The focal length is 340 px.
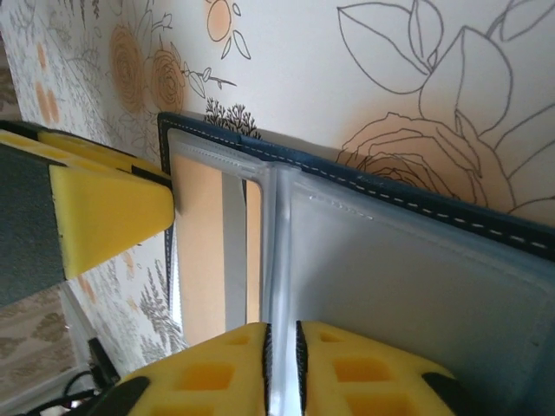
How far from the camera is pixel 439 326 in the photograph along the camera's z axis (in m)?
0.070

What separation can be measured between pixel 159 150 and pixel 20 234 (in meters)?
0.069

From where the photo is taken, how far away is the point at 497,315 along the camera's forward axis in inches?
2.43

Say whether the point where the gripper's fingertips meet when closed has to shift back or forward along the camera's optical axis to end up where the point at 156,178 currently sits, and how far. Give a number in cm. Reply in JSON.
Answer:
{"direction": "forward", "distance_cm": 4.4}

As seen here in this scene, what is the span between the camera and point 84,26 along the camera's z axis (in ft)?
0.609

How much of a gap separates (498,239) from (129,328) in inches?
11.52

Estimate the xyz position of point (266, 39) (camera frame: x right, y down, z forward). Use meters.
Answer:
(-0.004, -0.045, 0.090)

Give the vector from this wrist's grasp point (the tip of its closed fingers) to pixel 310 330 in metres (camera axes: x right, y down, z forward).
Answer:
(0.006, -0.005, -0.010)

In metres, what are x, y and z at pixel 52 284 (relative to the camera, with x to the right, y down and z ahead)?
(-0.071, 0.024, 0.104)

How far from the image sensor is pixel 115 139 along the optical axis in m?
0.194

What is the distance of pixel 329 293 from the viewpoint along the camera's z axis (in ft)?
0.288

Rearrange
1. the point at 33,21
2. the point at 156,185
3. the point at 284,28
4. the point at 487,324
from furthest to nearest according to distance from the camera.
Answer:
the point at 33,21 > the point at 156,185 > the point at 284,28 > the point at 487,324

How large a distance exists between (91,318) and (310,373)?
0.439 meters

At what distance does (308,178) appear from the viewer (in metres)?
0.085

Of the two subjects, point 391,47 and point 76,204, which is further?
point 76,204

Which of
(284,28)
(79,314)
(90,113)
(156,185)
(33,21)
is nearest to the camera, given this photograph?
(284,28)

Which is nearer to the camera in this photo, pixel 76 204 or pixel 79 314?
pixel 76 204

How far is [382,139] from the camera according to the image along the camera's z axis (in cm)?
7.3

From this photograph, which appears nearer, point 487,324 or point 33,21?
point 487,324

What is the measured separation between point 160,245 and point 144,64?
0.299 feet

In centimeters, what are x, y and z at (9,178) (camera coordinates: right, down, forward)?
(-7.8, -0.9, 9.7)

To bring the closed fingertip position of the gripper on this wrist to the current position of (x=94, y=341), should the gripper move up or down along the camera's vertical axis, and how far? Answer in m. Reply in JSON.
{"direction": "down", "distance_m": 0.132}

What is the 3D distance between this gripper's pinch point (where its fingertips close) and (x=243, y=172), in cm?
4.7

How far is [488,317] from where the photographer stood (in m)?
0.063

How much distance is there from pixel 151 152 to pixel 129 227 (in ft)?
0.190

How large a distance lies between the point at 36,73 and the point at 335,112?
0.335 m

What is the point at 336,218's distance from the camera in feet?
0.268
